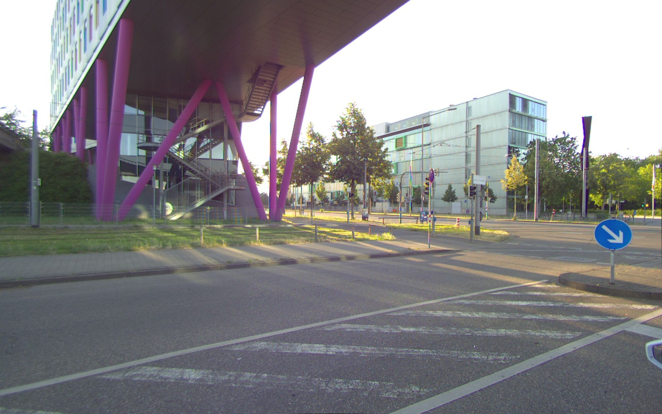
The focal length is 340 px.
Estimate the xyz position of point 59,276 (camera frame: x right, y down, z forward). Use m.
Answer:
(-5.82, 1.38, 7.23)

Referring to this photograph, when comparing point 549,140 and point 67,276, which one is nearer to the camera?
point 67,276

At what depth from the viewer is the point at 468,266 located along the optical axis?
933 centimetres

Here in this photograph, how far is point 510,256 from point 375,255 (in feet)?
15.1

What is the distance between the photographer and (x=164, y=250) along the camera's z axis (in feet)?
35.1

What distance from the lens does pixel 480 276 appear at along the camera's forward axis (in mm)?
7910

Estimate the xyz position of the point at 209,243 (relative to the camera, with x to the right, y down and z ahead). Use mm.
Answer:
(-4547, 1192, 12418)

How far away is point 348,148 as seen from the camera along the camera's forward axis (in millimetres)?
38039

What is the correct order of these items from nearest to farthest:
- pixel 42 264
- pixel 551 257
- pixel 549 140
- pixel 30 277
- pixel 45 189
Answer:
1. pixel 30 277
2. pixel 42 264
3. pixel 551 257
4. pixel 45 189
5. pixel 549 140

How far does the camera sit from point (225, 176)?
1286 inches

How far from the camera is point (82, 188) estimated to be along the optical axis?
29.5 meters

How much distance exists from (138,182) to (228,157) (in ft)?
35.5

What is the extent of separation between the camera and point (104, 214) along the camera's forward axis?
24544 mm

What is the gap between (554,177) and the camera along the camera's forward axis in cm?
5836

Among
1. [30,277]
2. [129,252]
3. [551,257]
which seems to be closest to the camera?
[30,277]

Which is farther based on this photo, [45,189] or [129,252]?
[45,189]

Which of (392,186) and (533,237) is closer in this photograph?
(533,237)

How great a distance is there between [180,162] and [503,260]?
2972 cm

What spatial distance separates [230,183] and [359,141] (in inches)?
656

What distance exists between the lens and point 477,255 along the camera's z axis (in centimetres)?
1209

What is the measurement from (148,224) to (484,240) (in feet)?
65.2

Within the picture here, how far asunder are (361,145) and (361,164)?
1981 millimetres

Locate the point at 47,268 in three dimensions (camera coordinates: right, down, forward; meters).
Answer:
(-6.50, 1.29, 7.71)
